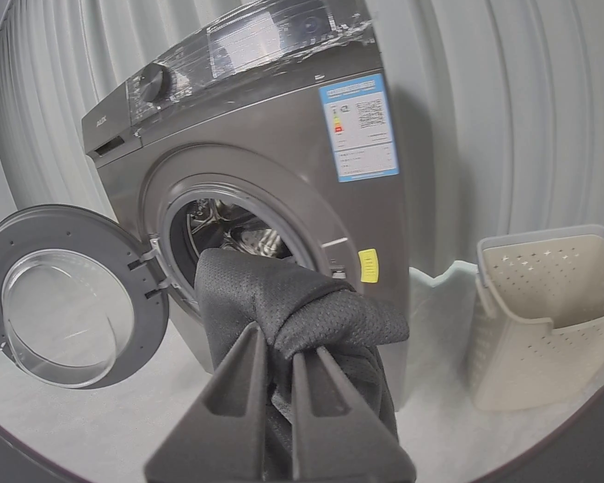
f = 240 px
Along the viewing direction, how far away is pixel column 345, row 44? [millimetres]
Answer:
190
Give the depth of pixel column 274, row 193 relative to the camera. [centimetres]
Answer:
32.3
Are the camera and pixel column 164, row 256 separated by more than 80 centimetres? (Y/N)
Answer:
N
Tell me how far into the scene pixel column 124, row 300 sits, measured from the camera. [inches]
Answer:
17.4
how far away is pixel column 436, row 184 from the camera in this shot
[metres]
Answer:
0.729
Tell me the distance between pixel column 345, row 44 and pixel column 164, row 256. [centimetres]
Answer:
51.1
